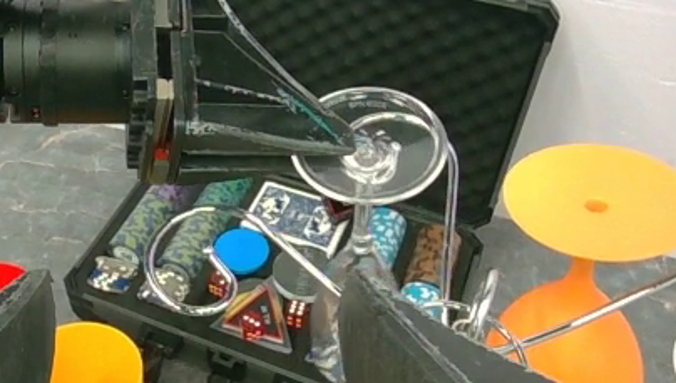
The estimated depth of the point at (636, 181) from the camera is 0.34 m.
The estimated depth of the point at (307, 169) from the camera is 0.33 m.
The estimated depth of the point at (44, 76) from the camera is 0.29 m.
The estimated depth of the point at (609, 221) from the camera is 0.32 m.
The estimated depth of the point at (629, 365) from the camera is 0.37 m.
The estimated depth of the point at (556, 311) from the camera is 0.36 m.
